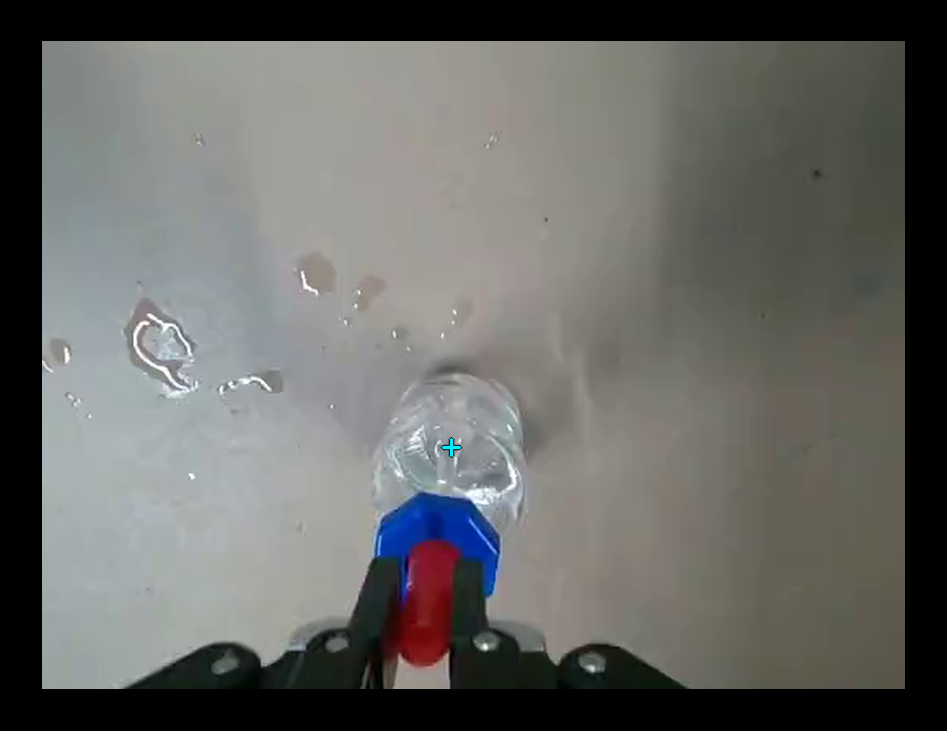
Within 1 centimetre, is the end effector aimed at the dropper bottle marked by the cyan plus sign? No.
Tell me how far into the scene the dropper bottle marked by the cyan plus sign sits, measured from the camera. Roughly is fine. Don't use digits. Twenty-two centimetres.
